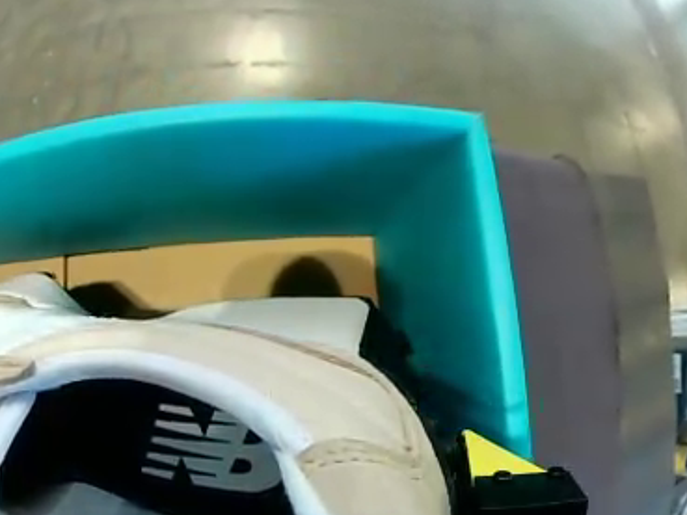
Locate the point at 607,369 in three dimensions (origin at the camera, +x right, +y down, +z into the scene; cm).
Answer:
(22.7, 9.7, 27.5)

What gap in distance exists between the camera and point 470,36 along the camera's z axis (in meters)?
1.315

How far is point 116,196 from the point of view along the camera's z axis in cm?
14.5

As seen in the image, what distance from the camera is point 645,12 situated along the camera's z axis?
1731 mm

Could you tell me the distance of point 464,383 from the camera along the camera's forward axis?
13.7 centimetres

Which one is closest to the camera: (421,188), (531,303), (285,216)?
(421,188)

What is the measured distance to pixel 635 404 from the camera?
27.7 centimetres

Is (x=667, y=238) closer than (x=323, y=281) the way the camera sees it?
No

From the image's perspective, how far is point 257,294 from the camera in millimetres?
234

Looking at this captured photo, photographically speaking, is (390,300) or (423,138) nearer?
(423,138)

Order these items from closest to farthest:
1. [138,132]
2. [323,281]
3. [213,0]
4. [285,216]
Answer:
[138,132], [285,216], [323,281], [213,0]

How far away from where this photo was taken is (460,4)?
1.346 m

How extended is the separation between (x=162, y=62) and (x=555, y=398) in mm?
1350

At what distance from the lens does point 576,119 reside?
134.3cm

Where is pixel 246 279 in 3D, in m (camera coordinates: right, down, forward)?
(-0.059, 0.013, 0.234)

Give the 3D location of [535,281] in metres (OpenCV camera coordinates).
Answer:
(0.146, 0.017, 0.275)

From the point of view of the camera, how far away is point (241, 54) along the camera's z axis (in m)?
1.124

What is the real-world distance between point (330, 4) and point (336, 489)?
1512mm

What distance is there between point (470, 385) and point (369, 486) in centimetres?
8.3

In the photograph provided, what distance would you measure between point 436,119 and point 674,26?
3.430 metres

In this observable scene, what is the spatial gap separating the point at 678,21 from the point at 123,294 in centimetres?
375.3

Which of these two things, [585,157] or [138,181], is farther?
[585,157]

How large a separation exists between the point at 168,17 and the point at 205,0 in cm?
14.5
